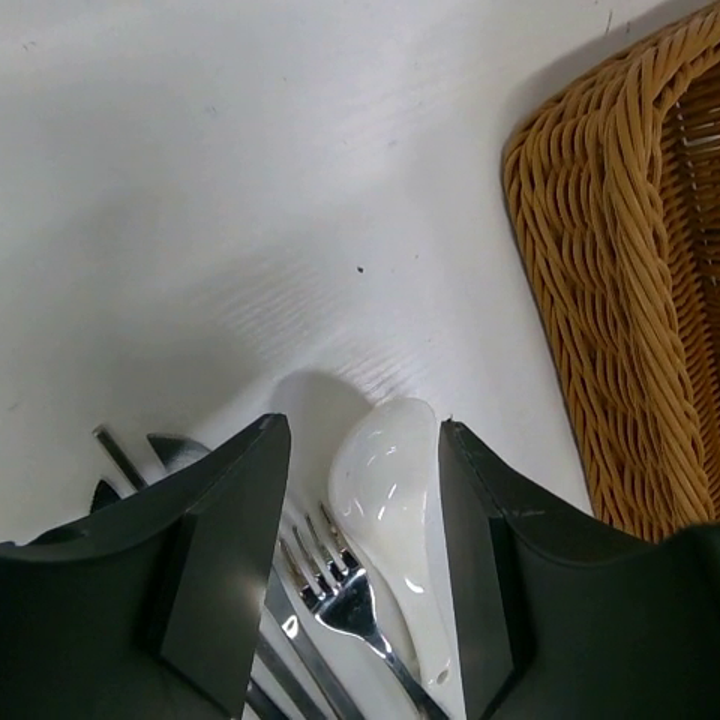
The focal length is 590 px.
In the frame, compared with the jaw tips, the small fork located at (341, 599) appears lower.
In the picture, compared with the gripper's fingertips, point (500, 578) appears lower.
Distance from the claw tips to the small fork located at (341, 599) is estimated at 8 centimetres.
